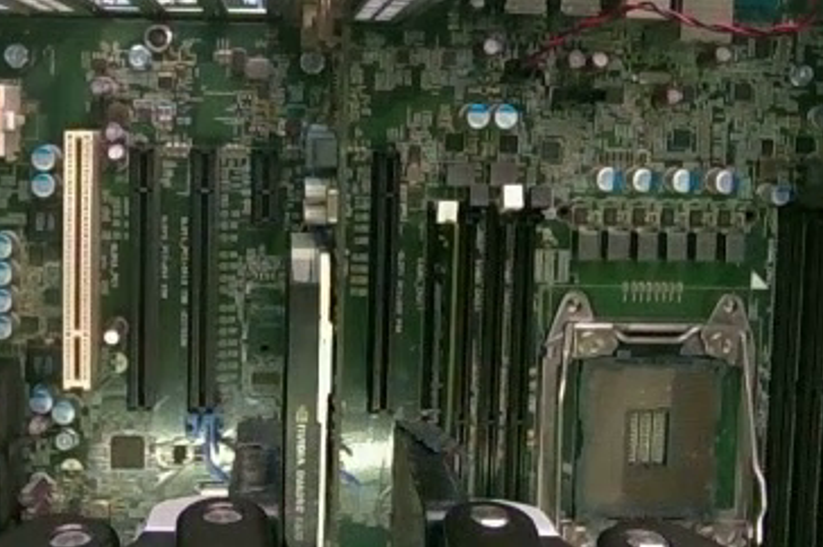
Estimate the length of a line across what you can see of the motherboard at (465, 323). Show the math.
Actual size: about 27.0 cm
Edge pixels: (21, 372), (796, 288)
Size in the image = sqrt((796 - 21)^2 + (372 - 288)^2) = 780 px
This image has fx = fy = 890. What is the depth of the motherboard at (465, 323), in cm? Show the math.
Distance from the camera = focal length * actual size / size in the image = 890 * 27.0 / 780 = 30.8 cm
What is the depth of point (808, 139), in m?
0.310
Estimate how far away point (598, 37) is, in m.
0.303
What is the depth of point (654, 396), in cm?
31.0
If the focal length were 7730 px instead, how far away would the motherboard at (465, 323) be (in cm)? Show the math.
Distance from the camera = focal length * actual size / size in the image = 7730 * 27.0 / 780 = 267.6 cm
